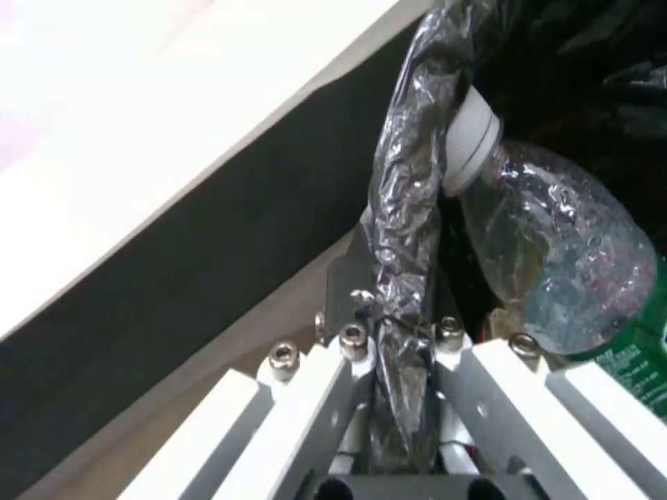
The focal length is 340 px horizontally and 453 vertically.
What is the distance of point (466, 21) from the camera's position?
0.365 ft

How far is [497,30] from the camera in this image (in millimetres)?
120
